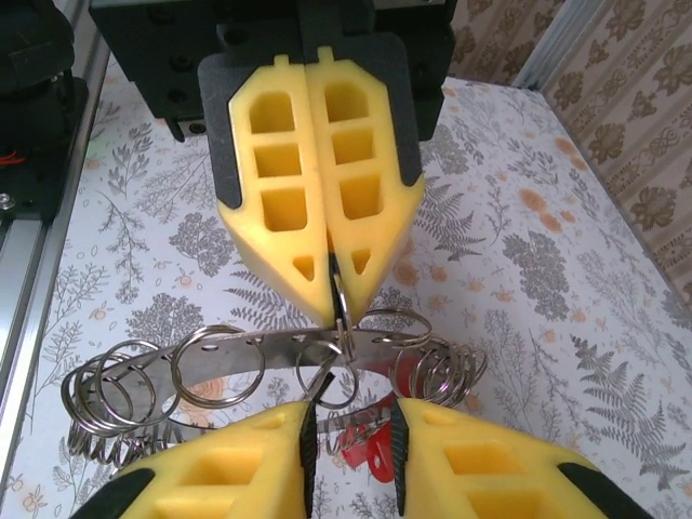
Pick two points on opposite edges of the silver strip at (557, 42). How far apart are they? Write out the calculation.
Physical span ≈ 5.6 cm
Opposite edges: (544, 32), (569, 51)
Span in pixels = sqrt((569 - 544)^2 + (51 - 32)^2) = 31 px
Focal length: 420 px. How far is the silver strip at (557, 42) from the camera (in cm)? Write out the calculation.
Depth = focal length * physical span / span in pixels = 420 * 5.6 / 31 = 75.9 cm
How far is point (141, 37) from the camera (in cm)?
11.1
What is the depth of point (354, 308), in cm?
10.3
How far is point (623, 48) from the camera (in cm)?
66.9
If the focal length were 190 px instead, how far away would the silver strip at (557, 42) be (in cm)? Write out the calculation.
Depth = focal length * physical span / span in pixels = 190 * 5.6 / 31 = 34.3 cm
